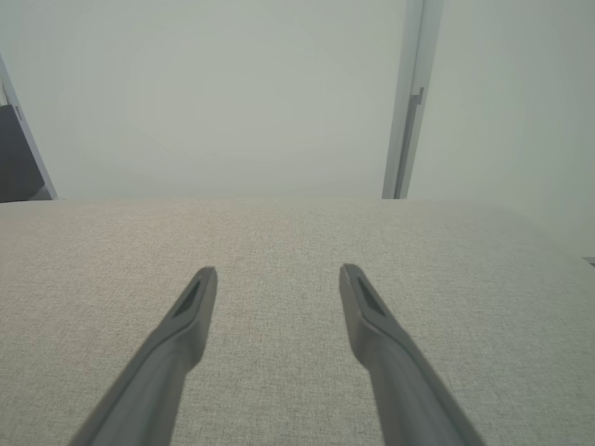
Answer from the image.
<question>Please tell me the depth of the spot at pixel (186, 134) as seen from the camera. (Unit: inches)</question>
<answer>Its depth is about 31.1 in.</answer>
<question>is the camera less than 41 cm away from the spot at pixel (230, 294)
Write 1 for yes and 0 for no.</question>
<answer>1</answer>
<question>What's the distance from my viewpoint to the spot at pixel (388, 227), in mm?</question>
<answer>Roughly 416 mm.</answer>
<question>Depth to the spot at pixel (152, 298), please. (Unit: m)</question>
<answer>Roughly 0.277 m from the viewpoint.</answer>
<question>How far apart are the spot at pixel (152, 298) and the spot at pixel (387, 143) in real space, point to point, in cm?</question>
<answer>About 66.7 cm.</answer>
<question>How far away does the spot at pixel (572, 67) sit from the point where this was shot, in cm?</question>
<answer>Around 68.0 cm.</answer>
